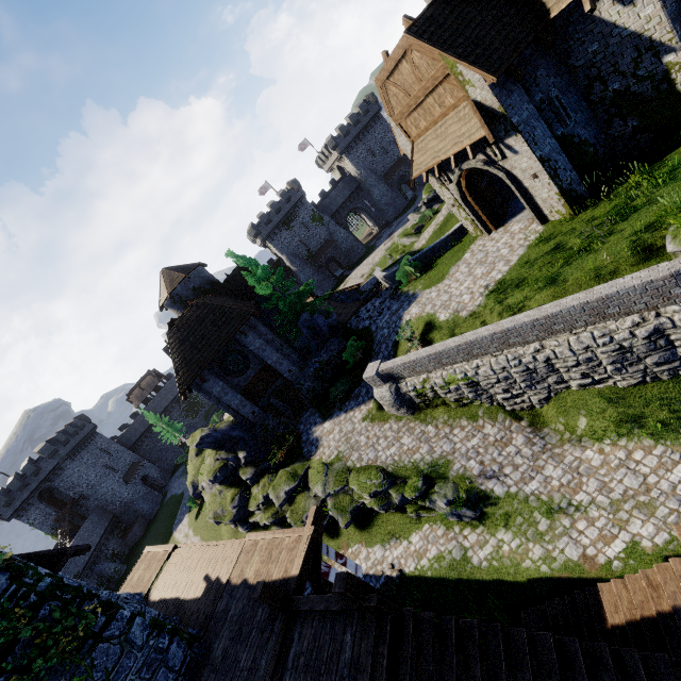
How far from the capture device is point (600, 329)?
1049 cm

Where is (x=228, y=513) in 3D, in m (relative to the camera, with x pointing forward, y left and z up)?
(22.88, 7.54, -11.62)

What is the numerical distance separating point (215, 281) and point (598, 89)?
31.3 meters

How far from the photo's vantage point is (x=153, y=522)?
45469 mm

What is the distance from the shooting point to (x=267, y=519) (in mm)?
20469

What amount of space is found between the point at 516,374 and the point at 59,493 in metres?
64.8

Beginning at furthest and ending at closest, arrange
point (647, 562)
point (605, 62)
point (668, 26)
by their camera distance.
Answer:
point (605, 62), point (668, 26), point (647, 562)

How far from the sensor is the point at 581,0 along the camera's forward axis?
10.5 m

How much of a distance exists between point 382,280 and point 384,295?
93.7 inches

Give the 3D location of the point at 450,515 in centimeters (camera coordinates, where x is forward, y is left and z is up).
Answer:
(1332, -431, -685)

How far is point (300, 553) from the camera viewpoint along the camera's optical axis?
9.53m

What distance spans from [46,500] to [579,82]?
66.5 meters

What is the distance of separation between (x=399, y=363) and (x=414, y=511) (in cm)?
651

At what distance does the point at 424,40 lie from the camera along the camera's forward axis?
38.7 ft

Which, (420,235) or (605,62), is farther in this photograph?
(420,235)

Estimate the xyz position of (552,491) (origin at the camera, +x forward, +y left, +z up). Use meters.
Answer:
(11.54, -7.19, -5.10)

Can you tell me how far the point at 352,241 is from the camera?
6069 cm

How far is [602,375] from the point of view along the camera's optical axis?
11.2 m

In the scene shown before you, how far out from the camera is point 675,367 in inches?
394

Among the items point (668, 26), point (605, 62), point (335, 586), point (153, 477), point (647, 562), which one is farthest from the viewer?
point (153, 477)

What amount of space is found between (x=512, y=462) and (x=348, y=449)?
8400 millimetres

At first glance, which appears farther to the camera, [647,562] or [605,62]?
[605,62]

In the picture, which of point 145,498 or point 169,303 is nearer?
point 169,303
